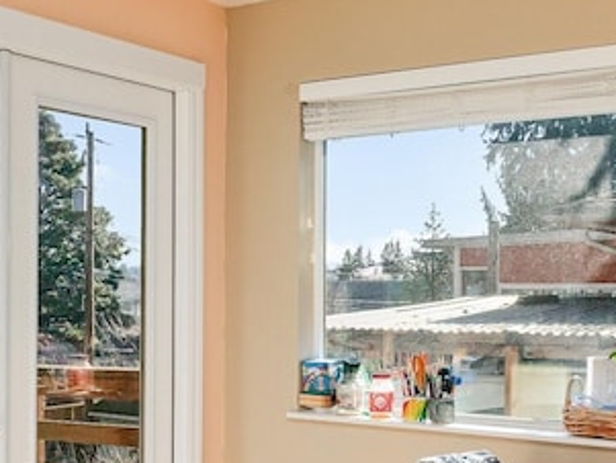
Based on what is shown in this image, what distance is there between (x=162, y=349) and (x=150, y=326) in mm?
101

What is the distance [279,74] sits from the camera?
3802 mm

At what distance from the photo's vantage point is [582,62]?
315 centimetres

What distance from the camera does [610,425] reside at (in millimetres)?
2931

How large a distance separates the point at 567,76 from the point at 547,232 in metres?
0.52

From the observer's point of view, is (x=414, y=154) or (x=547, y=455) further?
(x=414, y=154)

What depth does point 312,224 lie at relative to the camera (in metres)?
3.81

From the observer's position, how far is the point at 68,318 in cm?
333

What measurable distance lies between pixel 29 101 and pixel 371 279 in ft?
4.49

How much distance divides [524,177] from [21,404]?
1.82m

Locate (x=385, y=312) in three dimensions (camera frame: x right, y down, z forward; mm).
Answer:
(290, 302, 3690)

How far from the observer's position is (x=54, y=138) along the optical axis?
331cm

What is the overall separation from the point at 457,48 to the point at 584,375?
3.85 ft

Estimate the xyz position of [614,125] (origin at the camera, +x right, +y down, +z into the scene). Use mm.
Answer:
(992, -339, 3220)

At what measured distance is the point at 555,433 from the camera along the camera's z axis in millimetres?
3151

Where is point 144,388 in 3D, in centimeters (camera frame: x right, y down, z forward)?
(-59, 57, 359)

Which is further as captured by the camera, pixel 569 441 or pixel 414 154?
pixel 414 154

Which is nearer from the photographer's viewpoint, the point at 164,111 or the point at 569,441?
the point at 569,441

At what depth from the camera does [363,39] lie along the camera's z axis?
11.8ft

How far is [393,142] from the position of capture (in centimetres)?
370

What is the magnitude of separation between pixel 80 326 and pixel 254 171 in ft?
3.02
